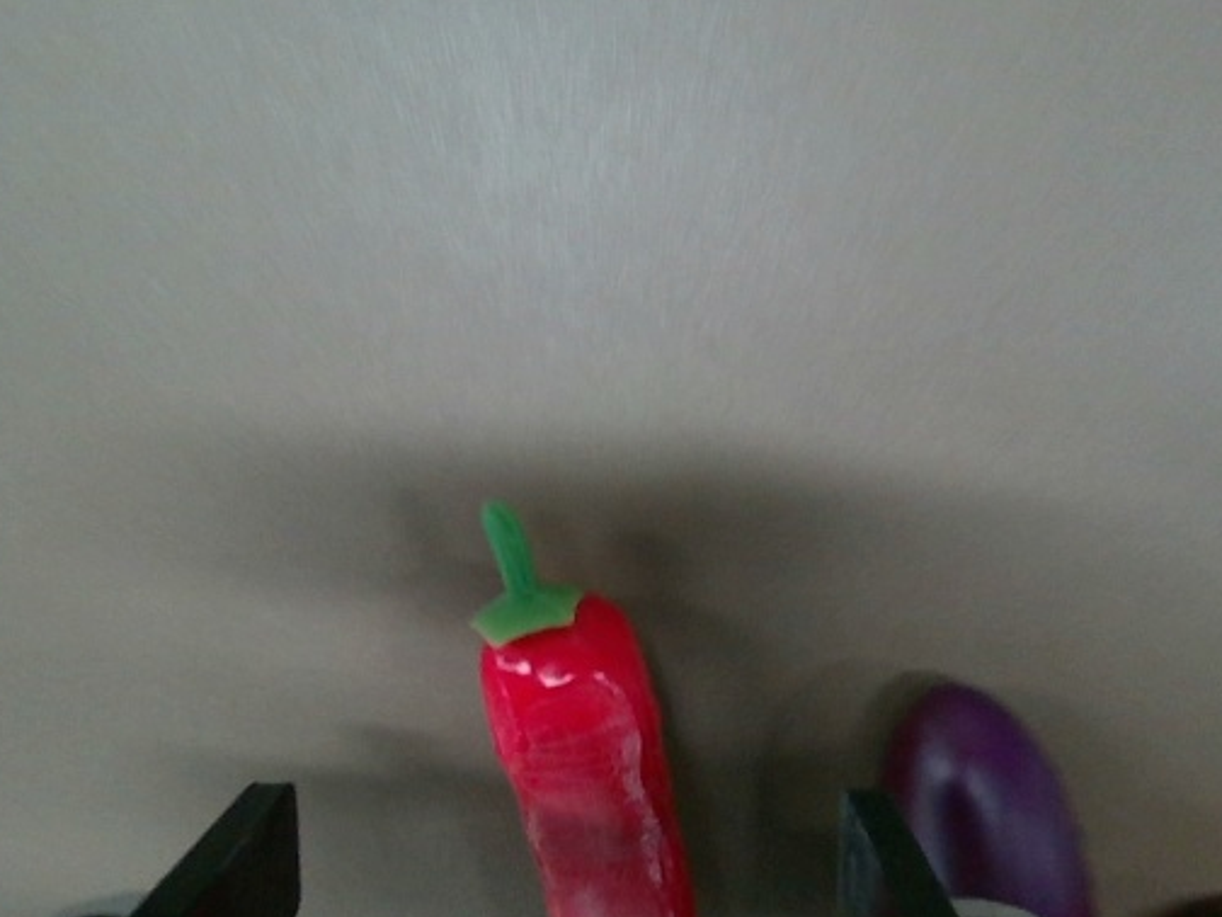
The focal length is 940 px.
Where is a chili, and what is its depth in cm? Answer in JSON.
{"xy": [587, 809], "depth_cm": 17.2}
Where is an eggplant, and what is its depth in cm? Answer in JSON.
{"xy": [985, 821], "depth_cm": 17.2}
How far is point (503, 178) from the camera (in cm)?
18.1
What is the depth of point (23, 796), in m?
0.196
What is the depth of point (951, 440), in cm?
19.0
